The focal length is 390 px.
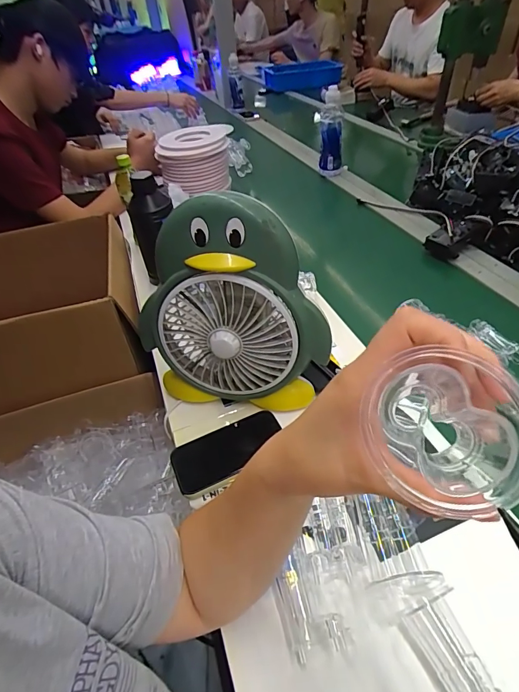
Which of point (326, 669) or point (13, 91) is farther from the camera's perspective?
point (13, 91)

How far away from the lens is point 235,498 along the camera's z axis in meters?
0.288

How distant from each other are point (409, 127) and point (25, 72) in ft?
4.387

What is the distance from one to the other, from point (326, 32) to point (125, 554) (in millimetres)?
2848

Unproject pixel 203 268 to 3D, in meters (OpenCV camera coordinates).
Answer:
(-0.063, -0.088, 0.446)

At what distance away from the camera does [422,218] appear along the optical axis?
0.991 m

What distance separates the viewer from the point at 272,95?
7.256ft

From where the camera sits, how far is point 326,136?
3.874ft

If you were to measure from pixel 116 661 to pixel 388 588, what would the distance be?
25.7 centimetres

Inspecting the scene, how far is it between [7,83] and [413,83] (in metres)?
1.632

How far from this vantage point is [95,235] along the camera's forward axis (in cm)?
99.8

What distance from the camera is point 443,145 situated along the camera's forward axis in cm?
113.9

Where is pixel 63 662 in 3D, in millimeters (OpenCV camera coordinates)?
(-126, 204, 253)

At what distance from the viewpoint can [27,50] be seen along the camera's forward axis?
3.153ft

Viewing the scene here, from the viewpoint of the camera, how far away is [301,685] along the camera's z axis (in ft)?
1.148

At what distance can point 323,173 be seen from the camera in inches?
48.97

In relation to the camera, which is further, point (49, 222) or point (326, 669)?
point (49, 222)

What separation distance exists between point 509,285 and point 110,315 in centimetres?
75.7

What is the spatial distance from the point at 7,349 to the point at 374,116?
157.3cm

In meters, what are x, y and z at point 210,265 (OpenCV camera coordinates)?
(-0.054, -0.090, 0.442)

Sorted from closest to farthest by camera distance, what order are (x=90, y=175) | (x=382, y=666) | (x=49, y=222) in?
(x=382, y=666) < (x=49, y=222) < (x=90, y=175)

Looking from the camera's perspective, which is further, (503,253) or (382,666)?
(503,253)

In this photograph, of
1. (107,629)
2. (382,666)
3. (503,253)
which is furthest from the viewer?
(503,253)
